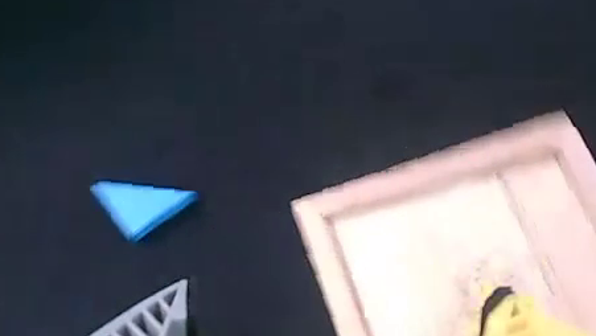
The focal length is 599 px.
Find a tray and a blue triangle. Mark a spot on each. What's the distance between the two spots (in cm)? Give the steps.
Tray: at (342, 291), depth ~ 24.6 cm
Blue triangle: at (141, 205), depth ~ 27.2 cm
Difference across the image ~ 9.3 cm
Depth difference = 27.2 - 24.6 = 2.6 cm
Distance = sqrt(difference across the image**2 + depth difference**2) = sqrt(9.3**2 + 2.6**2) = 9.7 cm
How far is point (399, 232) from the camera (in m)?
0.256
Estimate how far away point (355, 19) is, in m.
0.300
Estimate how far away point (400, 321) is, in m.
0.242
